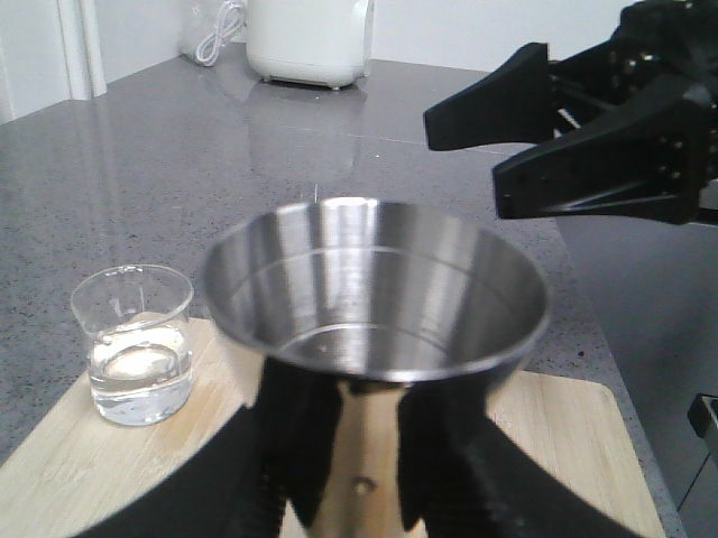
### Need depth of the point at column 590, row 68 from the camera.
Around 27.3cm.

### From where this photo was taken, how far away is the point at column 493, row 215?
Around 54.9cm.

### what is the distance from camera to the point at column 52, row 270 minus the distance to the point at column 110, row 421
Around 13.8cm.

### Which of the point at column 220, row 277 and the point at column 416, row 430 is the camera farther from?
The point at column 220, row 277.

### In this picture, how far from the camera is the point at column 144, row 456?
Around 24.2cm.

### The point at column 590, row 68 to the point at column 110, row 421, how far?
Around 28.3cm.

